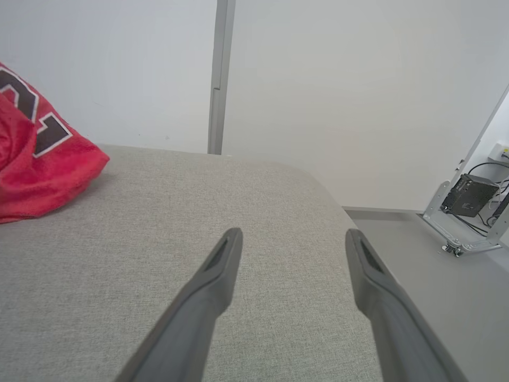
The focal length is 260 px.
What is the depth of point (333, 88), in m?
0.737
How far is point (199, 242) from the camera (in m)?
0.280
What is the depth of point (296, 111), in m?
0.744
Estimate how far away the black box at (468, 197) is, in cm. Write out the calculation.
Real span ≈ 20.9 cm
Edges: (457, 214), (482, 178)
Apparent span = √((482 - 457)² + (214 - 178)²) = 44 px
Depth = focal length × real span / apparent span = 260 × 20.9 / 44 = 123.5 cm
